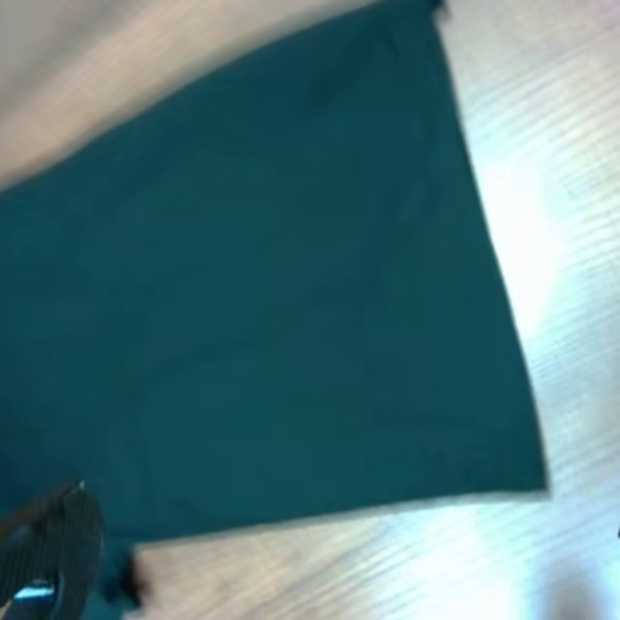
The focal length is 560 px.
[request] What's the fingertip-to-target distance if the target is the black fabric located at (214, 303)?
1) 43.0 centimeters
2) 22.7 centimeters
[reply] 1) 43.0 centimeters
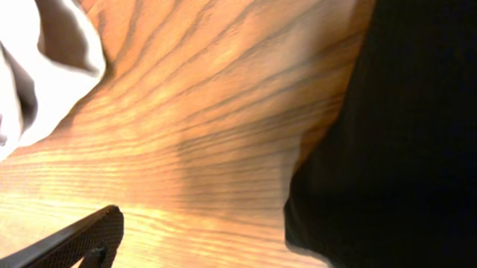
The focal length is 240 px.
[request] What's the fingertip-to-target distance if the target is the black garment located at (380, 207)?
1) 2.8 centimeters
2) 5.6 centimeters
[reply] 2) 5.6 centimeters
